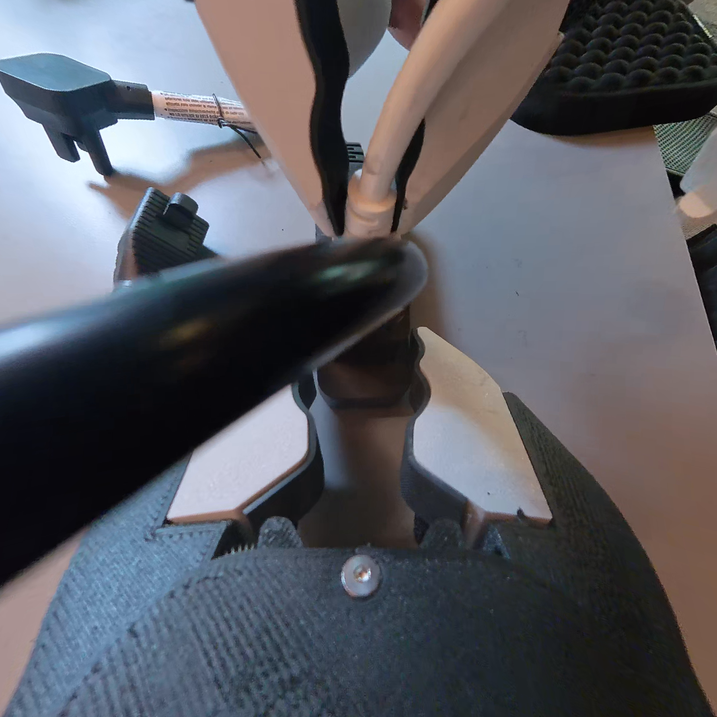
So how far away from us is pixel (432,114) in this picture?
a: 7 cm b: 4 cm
a
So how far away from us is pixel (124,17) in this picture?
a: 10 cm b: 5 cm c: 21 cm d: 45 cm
c
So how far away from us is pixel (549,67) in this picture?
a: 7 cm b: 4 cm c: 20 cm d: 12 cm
c
